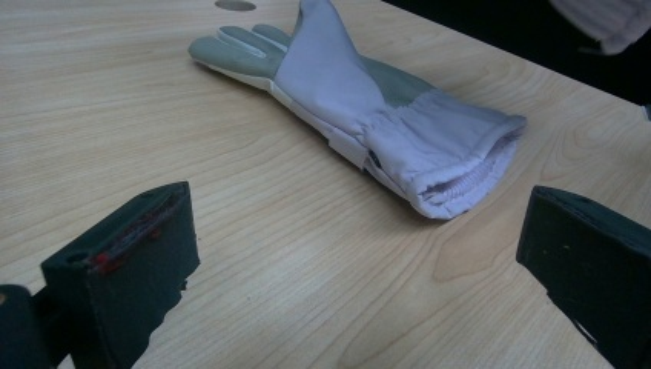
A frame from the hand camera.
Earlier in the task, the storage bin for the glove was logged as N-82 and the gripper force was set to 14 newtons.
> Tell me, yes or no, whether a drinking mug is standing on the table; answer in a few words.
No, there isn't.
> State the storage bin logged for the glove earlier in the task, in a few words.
Bin N-82
> For point column 172, row 345 and point column 224, row 249, which is farther from the camera? Answer in JSON.
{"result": "point column 224, row 249"}
> What's the camera's distance to point column 220, row 154? Report lengths in millimetres. No need to be exact. Answer in JSON.
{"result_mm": 193}
> How much is the distance from point column 224, row 249 to the grey glove seen at column 361, row 99? Report lengths in millimetres. No need to be exact. Answer in JSON.
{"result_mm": 118}
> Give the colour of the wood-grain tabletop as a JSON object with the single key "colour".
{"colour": "light brown"}
> So how far away from us is the grey glove seen at column 361, row 99 in this picture? Report lengths in millimetres. No need to be exact. Answer in JSON.
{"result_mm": 201}
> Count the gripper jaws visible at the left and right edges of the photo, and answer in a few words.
Two jaws
